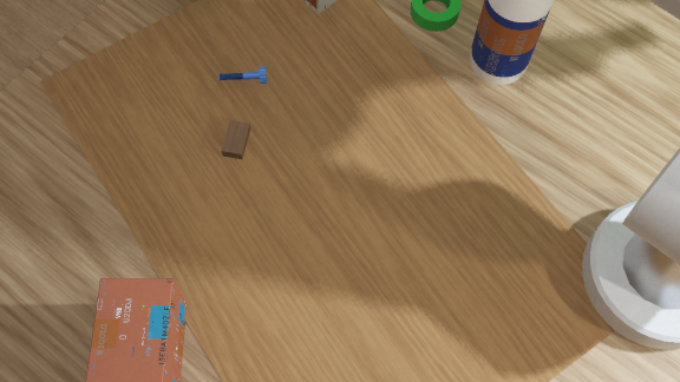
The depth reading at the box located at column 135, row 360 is sixty-seven centimetres.
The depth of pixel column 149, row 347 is sixty-eight centimetres.
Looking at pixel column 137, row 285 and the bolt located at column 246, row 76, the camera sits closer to pixel column 137, row 285.
